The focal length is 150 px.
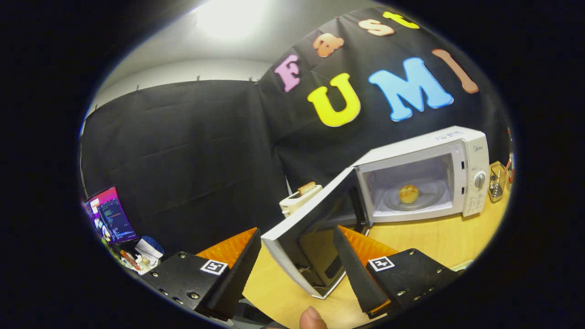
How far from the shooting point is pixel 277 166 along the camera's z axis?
3.680ft

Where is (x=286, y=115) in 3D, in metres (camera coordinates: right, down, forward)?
(-0.072, -0.447, 1.001)

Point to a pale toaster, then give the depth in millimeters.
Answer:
(299, 198), 602 millimeters

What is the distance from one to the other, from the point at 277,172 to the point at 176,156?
73.3 centimetres

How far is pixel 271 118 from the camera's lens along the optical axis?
1116mm

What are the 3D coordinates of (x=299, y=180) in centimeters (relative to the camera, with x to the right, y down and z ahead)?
(2.2, 8.5, 108.5)

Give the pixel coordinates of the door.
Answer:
[311, 237]

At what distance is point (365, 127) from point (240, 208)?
2.973 ft

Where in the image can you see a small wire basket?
(497, 181)

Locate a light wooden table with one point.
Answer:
(434, 242)

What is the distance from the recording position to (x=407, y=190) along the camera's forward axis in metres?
0.397

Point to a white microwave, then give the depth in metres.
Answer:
[422,176], 0.456 metres

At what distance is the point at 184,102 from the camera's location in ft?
2.444

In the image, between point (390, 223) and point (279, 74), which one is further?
point (279, 74)

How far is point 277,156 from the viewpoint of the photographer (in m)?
1.146

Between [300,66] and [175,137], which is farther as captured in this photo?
[300,66]

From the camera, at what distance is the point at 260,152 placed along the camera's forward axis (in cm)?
106.1

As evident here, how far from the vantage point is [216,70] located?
1.102 meters

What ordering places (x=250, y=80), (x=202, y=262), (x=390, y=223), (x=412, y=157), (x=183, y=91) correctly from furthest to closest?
(x=250, y=80) > (x=183, y=91) > (x=390, y=223) > (x=412, y=157) > (x=202, y=262)

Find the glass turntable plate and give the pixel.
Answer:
(413,201)

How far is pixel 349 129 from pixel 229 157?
29.93 inches

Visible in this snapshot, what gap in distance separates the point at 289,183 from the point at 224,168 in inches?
20.28

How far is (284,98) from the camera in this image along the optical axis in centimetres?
97.2
